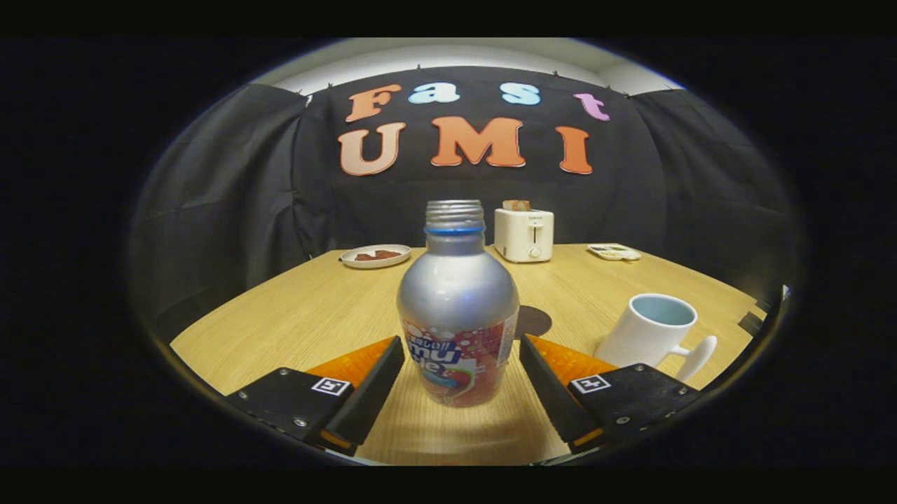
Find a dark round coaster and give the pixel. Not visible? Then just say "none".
x=535, y=320
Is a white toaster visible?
yes
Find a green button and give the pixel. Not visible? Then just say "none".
none
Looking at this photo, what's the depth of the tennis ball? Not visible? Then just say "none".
none
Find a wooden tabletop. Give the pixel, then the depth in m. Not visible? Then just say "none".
x=308, y=315, 0.290 meters
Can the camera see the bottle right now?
yes
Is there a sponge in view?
no
